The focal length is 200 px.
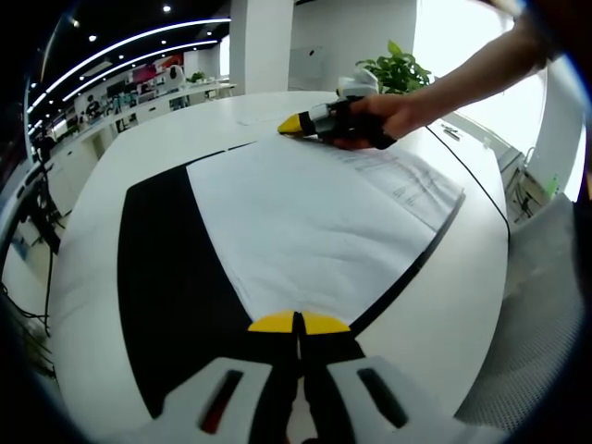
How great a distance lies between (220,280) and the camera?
136mm

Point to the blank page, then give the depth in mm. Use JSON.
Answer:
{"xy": [305, 223], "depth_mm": 180}

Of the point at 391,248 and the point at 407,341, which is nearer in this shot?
the point at 407,341

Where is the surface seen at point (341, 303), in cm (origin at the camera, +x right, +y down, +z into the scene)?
(3.1, 5.7, 12.6)

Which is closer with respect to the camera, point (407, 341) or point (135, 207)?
point (407, 341)

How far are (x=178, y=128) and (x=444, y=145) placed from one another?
849 mm

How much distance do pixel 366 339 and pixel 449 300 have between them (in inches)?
3.60

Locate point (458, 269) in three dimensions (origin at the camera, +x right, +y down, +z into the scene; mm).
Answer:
(169, 50, 149)

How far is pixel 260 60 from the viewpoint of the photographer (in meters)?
1.974

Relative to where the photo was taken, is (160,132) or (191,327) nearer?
(191,327)

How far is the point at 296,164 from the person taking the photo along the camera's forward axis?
258 millimetres

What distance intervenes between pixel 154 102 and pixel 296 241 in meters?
2.614

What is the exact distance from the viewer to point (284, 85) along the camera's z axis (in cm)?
248.3

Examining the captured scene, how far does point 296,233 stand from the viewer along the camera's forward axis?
172 mm

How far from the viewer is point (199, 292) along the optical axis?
12.7cm

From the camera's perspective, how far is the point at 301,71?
8.776 feet

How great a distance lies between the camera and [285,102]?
665 millimetres

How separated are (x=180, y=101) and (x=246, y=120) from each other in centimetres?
429.6
